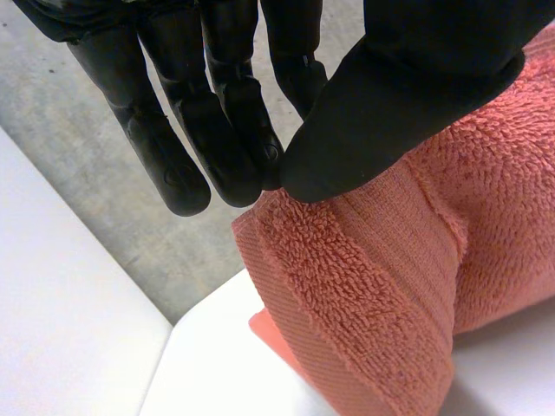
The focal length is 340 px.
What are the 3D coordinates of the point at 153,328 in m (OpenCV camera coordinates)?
(-0.208, 0.196, 0.563)

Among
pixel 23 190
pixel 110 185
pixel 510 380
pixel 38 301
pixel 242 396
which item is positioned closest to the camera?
pixel 510 380

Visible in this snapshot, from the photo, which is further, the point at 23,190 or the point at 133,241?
the point at 133,241

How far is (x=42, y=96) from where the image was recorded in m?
0.566

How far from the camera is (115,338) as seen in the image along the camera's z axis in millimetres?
471

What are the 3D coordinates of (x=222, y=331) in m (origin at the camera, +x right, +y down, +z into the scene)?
(-0.075, 0.162, 0.456)

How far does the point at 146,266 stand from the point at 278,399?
1.411 ft

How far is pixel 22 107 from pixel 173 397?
525mm

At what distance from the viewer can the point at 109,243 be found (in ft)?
2.001

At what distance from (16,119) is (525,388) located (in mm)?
730

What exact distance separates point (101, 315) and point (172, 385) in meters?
0.150

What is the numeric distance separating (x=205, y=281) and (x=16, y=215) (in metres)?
0.313

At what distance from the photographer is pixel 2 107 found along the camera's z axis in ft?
1.842

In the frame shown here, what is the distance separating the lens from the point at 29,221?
1.562ft

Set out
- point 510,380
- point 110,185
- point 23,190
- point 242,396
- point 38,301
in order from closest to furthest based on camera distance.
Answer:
1. point 510,380
2. point 242,396
3. point 38,301
4. point 23,190
5. point 110,185

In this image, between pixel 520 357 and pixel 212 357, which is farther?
pixel 212 357

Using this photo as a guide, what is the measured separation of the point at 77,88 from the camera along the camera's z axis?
0.570 m

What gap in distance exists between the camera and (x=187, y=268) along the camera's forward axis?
2.078ft

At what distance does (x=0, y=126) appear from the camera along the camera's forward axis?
0.563 metres

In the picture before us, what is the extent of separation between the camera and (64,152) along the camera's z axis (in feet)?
1.907

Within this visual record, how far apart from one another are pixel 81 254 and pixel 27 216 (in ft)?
0.306

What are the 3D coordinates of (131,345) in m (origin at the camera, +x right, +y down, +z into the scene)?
(-0.213, 0.195, 0.489)

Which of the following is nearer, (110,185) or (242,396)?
(242,396)
